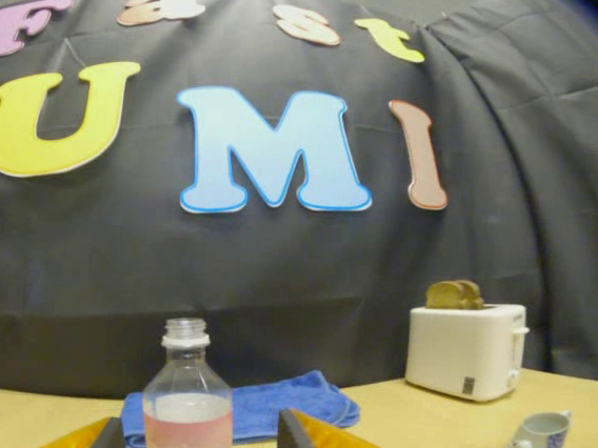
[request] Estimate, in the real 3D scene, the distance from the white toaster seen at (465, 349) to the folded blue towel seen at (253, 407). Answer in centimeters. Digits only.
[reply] 37.6
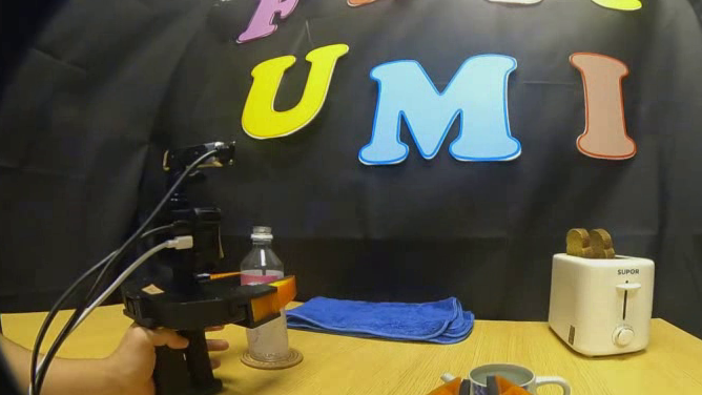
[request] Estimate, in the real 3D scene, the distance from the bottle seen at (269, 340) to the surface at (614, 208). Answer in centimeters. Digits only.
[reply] 67.6
